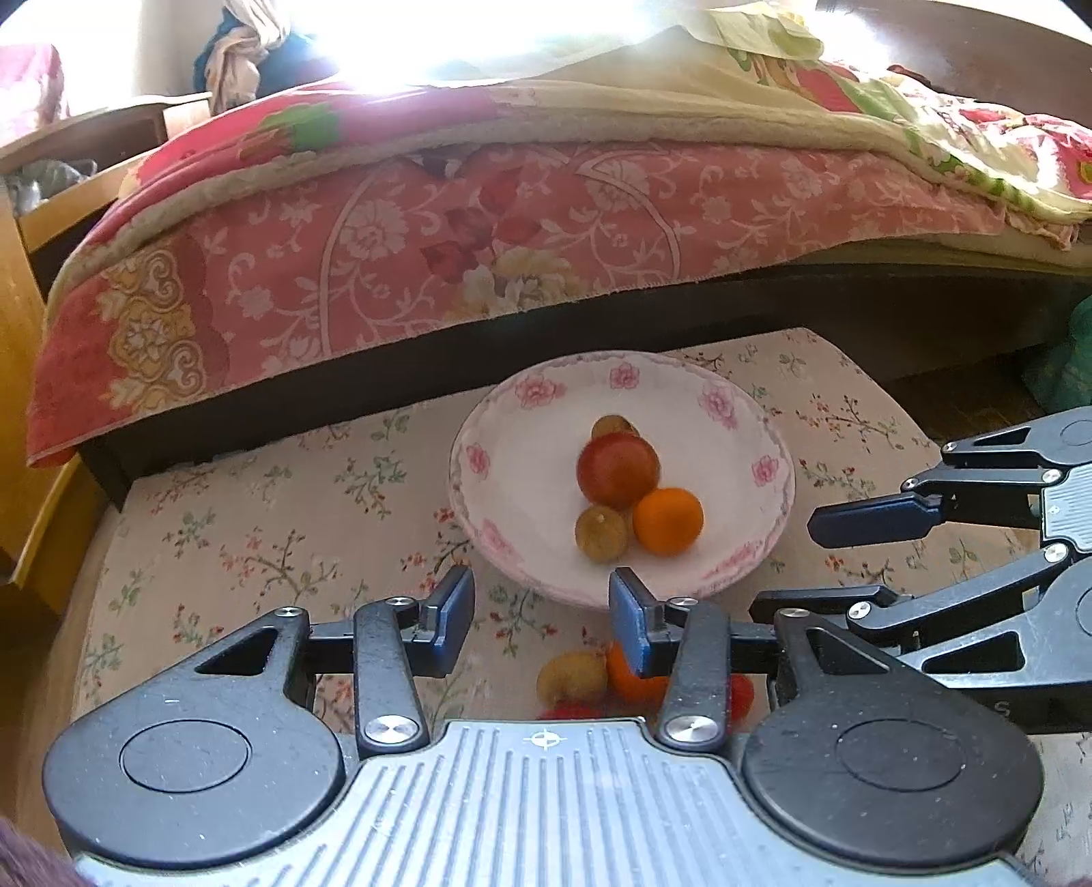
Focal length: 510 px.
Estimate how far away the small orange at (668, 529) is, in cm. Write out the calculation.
True size ≈ 3.3 cm
Opposite edges: (668, 488), (668, 556)
Apparent size = 556 − 488 = 68 px
Distance from the camera = focal length × true size ÷ apparent size = 510 × 3.3 ÷ 68 = 24.8 cm
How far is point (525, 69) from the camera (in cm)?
27.2
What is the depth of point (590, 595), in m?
0.21
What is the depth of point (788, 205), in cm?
33.2
